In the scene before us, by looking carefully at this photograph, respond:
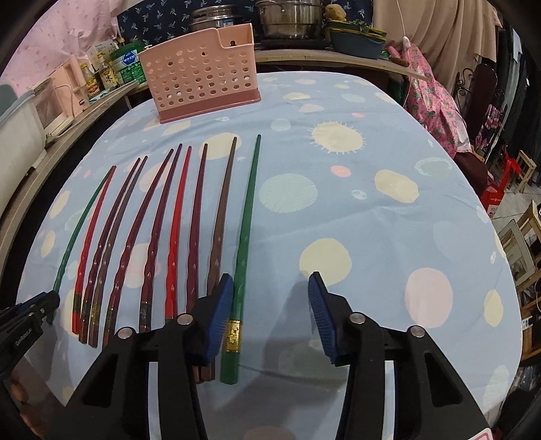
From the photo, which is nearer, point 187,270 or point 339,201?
point 187,270

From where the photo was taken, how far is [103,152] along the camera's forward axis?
0.953ft

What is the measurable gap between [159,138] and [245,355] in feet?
1.025

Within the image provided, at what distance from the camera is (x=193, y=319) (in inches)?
2.96

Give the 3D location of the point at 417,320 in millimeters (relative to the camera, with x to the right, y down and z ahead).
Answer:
(97, 62, 105)

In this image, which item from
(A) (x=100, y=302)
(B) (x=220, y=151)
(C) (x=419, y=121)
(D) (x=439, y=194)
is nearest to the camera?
(A) (x=100, y=302)

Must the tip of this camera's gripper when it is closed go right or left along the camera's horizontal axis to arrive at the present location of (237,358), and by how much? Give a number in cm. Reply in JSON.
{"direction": "left", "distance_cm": 2.2}

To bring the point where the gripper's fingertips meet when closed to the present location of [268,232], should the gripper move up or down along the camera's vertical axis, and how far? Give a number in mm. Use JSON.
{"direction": "up", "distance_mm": 33}

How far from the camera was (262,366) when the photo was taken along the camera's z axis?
103mm

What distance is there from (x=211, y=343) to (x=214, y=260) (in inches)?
3.07

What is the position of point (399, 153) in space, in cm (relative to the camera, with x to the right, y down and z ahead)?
(14.9, -8.7, 20.3)

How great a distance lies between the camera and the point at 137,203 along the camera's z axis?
0.190 meters

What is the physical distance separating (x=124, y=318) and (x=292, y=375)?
128mm

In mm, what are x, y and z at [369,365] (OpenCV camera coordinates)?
(31, 44, 51)

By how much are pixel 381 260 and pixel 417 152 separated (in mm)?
172

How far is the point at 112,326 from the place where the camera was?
11.5 cm

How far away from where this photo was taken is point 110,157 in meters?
0.270

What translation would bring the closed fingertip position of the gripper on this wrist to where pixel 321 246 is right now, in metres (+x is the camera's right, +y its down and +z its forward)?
(0.034, -0.023, 0.016)

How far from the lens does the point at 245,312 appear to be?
124 millimetres

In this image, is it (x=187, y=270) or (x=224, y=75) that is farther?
(x=224, y=75)

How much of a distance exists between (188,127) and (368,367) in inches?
13.10

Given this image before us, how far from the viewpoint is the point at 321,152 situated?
208 millimetres

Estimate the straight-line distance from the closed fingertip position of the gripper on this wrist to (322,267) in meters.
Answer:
0.035

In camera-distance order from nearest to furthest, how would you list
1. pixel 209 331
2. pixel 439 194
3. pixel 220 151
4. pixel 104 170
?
1. pixel 209 331
2. pixel 439 194
3. pixel 220 151
4. pixel 104 170

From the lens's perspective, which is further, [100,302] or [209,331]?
[100,302]

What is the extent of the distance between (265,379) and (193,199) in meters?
0.158

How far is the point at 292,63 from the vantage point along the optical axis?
0.528 m
